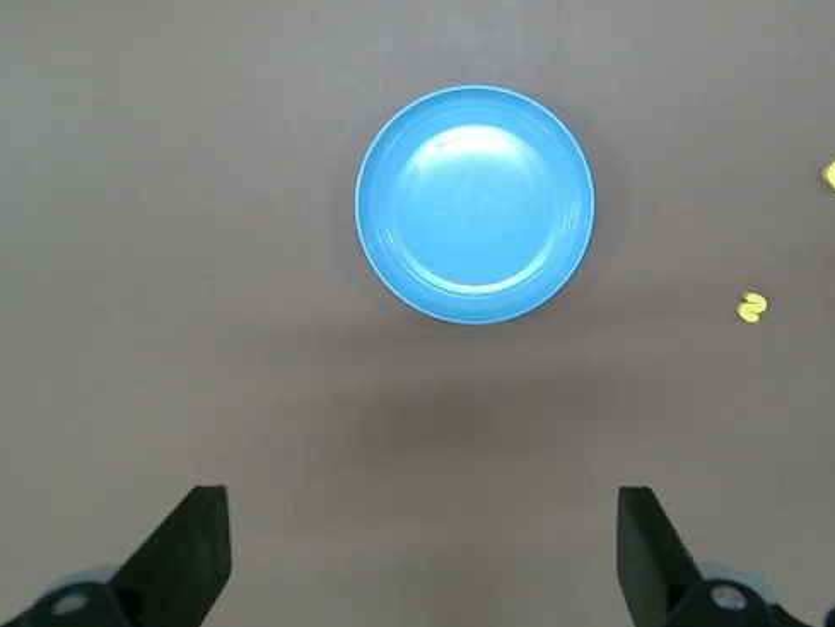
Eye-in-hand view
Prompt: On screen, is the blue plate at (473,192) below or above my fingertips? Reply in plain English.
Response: In the picture, the blue plate at (473,192) is above the fingertips.

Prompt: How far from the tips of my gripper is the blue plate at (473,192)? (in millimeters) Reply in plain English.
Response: Right now, the blue plate at (473,192) is 413 millimeters from the gripper tips.

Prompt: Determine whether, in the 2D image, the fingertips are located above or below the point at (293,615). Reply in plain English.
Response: In the 2D image, the fingertips are above the point at (293,615).

